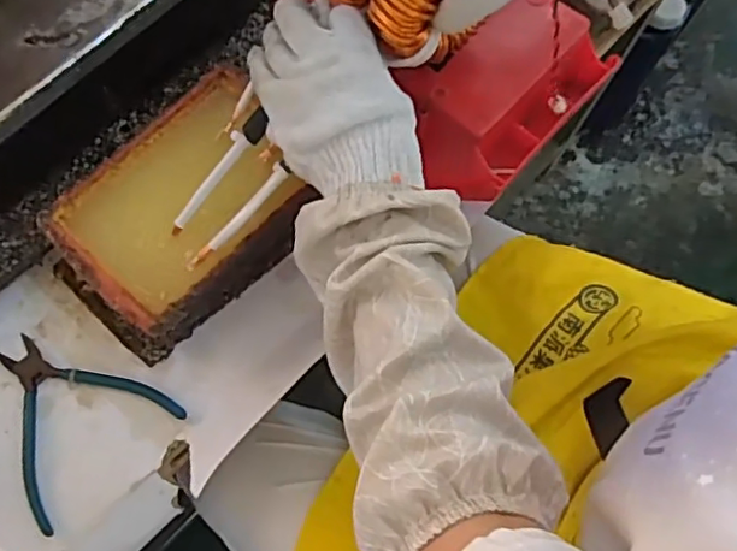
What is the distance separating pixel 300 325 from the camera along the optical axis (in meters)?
0.542

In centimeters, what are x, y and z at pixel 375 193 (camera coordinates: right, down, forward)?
(0.3, -4.6, 40.3)

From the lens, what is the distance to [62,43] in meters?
0.543

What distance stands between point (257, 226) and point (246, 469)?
0.205m

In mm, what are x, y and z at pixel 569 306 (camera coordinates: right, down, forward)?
(161, 25, 602)

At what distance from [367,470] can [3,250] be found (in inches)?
15.41

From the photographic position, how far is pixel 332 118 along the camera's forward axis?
1.410 ft

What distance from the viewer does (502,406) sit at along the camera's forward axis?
0.358 metres

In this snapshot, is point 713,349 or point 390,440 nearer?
point 390,440

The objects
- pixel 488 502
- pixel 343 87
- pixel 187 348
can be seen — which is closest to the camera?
pixel 488 502

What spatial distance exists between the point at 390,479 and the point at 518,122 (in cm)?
31.8

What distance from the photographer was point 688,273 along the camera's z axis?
148.6cm

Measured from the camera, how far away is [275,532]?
564 mm

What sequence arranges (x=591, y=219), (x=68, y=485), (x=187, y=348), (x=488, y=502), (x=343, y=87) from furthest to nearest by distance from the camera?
(x=591, y=219)
(x=187, y=348)
(x=68, y=485)
(x=343, y=87)
(x=488, y=502)

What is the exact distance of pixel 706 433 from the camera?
261mm

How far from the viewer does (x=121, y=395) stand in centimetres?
52.8

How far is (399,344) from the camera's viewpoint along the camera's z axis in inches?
14.22

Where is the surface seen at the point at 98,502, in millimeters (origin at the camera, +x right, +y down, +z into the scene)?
(-196, 165, 498)

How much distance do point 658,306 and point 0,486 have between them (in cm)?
52.5

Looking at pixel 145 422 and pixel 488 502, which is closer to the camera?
pixel 488 502

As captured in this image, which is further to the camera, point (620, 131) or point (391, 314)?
point (620, 131)

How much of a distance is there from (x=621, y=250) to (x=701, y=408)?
4.209 feet

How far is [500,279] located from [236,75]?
277 mm
